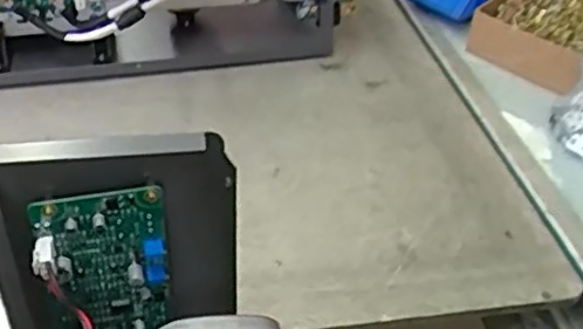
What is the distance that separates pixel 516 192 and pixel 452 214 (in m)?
0.062

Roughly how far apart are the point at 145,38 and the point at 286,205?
269 millimetres

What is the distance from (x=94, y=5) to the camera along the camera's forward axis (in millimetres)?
697

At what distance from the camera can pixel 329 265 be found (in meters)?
0.549

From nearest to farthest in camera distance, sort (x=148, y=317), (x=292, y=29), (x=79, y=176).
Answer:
(x=79, y=176), (x=148, y=317), (x=292, y=29)

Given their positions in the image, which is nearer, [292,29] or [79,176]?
[79,176]

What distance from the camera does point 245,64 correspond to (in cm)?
75.6

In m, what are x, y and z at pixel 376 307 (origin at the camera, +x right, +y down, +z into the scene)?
(0.060, 0.102, 0.523)

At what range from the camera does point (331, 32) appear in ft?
2.571

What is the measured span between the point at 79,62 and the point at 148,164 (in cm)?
42.1

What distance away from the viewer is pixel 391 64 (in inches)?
29.91

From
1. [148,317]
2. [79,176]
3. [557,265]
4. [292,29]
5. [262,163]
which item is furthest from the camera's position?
[292,29]

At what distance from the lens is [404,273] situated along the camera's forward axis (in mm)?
551

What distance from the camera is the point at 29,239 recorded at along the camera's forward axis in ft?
1.114

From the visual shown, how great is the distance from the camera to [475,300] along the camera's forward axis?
0.531 m

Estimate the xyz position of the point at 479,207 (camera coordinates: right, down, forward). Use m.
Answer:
(0.156, 0.035, 0.612)

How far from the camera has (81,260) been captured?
1.187ft

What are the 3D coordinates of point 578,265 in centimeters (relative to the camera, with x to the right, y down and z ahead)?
(21.5, 7.4, 56.2)

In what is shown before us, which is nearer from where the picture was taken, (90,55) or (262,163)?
(262,163)

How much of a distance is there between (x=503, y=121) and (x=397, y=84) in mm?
111

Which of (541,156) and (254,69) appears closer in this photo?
(541,156)

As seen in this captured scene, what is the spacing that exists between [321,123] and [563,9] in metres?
0.332

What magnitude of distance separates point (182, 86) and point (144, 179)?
389mm
